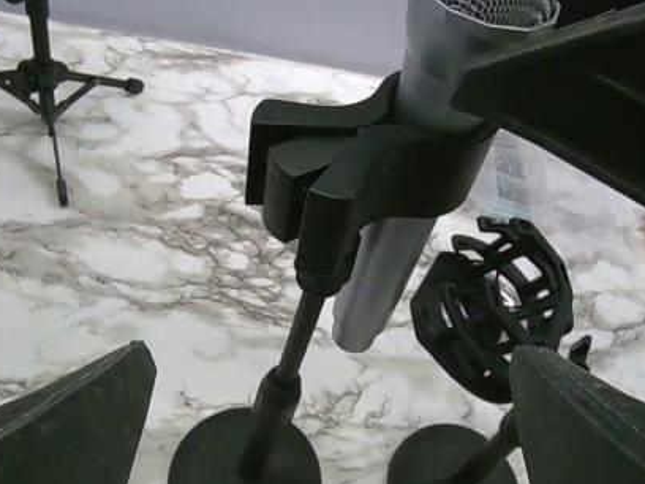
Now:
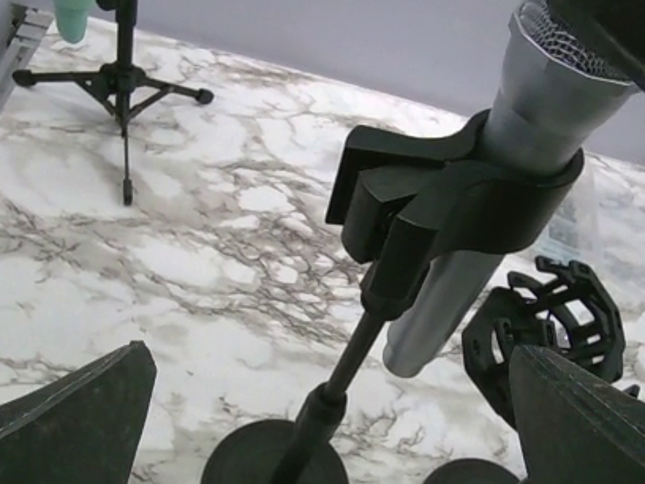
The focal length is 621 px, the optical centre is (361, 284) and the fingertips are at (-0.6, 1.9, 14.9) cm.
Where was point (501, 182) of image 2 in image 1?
[417, 144]
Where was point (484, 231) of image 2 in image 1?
[409, 196]
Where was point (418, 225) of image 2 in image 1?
[331, 196]
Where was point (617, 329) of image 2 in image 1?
[564, 282]
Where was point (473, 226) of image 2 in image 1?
[396, 192]
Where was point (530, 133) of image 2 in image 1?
[441, 90]
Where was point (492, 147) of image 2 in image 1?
[406, 109]
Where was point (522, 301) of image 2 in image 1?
[469, 263]
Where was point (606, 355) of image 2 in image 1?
[555, 308]
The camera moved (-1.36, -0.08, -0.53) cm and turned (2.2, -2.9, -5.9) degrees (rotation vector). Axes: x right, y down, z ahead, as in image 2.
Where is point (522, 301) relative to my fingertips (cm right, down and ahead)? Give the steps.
In image 1: (469, 263)
Lens distortion: small
With the camera's turn undone = (469, 263) rotated by (-2.2, 2.9, 5.9) degrees = (502, 300)
Shift in x = 502 − 522 = -20 px
Pixels from centre = 502 − 361 = 141 px
Depth = (focal length × move right − pixels from centre × move ahead) / shift = (621 × (-1.36) − 141 × (-0.53)) / (-20) = (-844.56 − (-74.73)) / (-20) = -769.83 / (-20) = 38.5 cm
Right of the camera = (x − centre x) × depth / focal length = (522 − 361) × 38.5 / 621 = 10.0 cm
Down from the camera = (y − centre y) × depth / focal length = (301 − 284) × 38.5 / 621 = 1.1 cm
Offset = (right, down, depth) − fingertips = (10.0, 1.1, 38.5) − (-0.6, 1.9, 14.9) = (10.6, -0.8, 23.6) cm
Would the fingertips close on that exact spot? no
